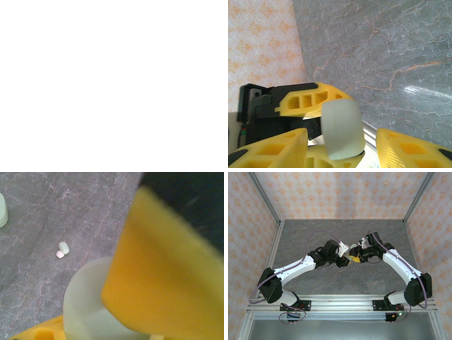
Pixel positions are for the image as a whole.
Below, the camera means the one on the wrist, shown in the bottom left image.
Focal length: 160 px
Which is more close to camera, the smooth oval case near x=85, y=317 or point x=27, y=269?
smooth oval case near x=85, y=317
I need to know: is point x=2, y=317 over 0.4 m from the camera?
Nope
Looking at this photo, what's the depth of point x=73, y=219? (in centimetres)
30.2
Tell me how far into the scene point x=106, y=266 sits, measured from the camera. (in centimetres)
7.7
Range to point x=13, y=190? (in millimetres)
282
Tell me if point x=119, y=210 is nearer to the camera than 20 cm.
Nope
